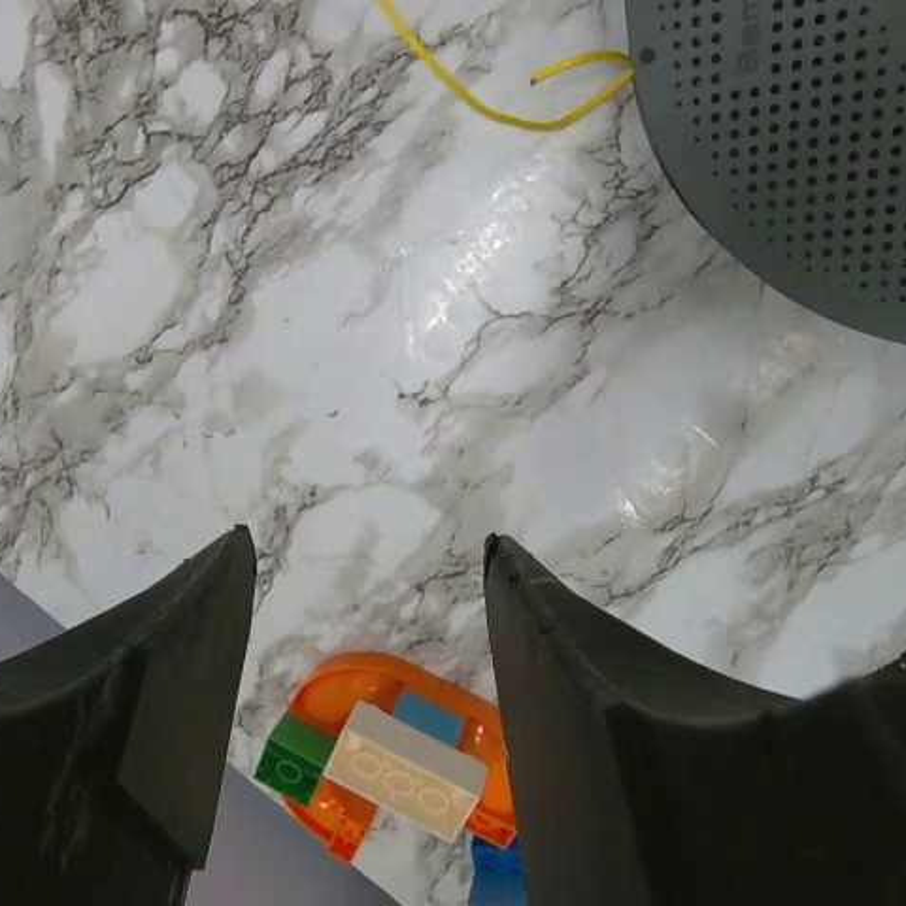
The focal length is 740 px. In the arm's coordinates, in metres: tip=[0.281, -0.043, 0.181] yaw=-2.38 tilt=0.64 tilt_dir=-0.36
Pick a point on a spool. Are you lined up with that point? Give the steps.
Spool: pixel (848, 151)
Where the gripper would land if it went straight down: (510, 389)
Offset right in the picture ≈ 0.095 m
Offset up in the picture ≈ 0.081 m
Picture right, in the arm's axes = (cos(yaw), sin(yaw)) = (cos(-2.38), sin(-2.38)) = (-0.724, -0.690)
Picture up, in the arm's axes = (-sin(yaw), cos(yaw)) = (0.690, -0.724)
Move = offset right × picture right + offset up × picture up = 0.095 × (-0.724, -0.690) + 0.081 × (0.690, -0.724) = (-0.013, -0.124) m
New position = tip + move = (0.281, -0.043) + (-0.013, -0.124) = (0.268, -0.167) m
Length of the move = √((-0.013)² + (-0.124)²) = 0.125 m
Lined up (within 0.02 m)? 0.125 ≥ 0.02, so no
